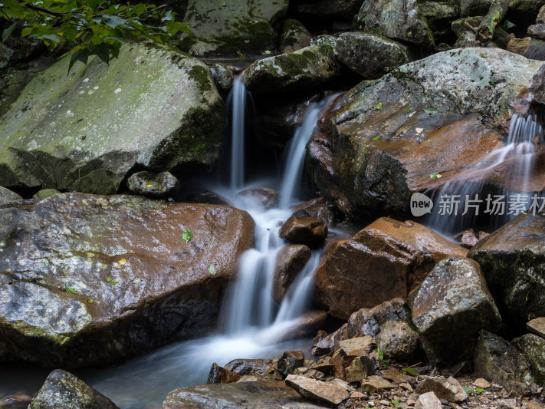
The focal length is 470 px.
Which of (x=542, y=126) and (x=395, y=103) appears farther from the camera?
(x=395, y=103)

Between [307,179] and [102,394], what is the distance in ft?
13.4

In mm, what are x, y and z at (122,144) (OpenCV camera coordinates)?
(-1900, -756, 5887)

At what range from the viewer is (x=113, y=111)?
639 centimetres

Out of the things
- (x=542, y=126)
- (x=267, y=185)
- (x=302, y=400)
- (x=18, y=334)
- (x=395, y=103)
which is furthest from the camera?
(x=267, y=185)

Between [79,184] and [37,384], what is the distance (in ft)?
8.79

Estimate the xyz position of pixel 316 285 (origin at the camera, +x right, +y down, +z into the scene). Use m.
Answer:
(0.45, 0.85, 4.84)

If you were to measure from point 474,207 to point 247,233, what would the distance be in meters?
2.45

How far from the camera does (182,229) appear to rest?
5256mm

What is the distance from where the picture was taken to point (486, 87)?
17.7 ft

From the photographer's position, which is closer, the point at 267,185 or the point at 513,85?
the point at 513,85

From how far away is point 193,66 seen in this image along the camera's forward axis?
642 cm

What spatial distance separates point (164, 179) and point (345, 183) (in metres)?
2.22

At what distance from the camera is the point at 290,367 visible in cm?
359

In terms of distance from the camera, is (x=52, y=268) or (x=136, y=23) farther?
(x=52, y=268)

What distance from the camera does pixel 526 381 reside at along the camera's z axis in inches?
119

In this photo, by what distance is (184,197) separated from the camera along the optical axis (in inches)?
251

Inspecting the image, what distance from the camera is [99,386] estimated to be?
4.15 meters

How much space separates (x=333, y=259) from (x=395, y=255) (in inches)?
25.5

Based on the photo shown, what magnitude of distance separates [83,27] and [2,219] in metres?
3.27

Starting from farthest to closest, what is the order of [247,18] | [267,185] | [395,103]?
[247,18], [267,185], [395,103]

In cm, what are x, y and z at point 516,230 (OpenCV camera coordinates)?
(200, 21, 382)

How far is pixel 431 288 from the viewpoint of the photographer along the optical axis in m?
3.54
